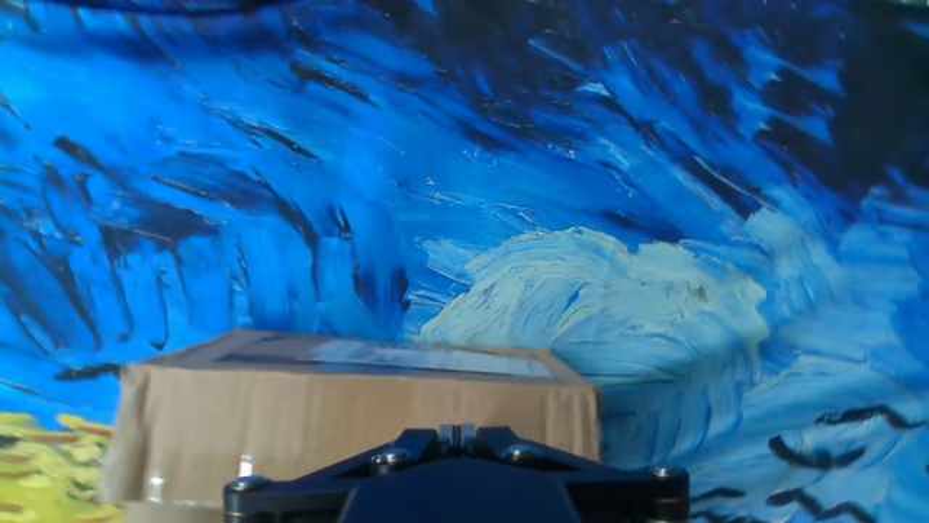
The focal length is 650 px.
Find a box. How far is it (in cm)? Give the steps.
Location: (266, 404)
Endpoints: (115, 433), (575, 373)
Span in the image = sqrt((575 - 115)**2 + (433 - 373)**2) = 464 px
True span ~ 20.8 cm
Depth = focal length * true span / span in the image = 650 * 20.8 / 464 = 29.1 cm
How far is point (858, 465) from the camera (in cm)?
43.1
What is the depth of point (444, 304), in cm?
43.1
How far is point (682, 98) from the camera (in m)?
0.436
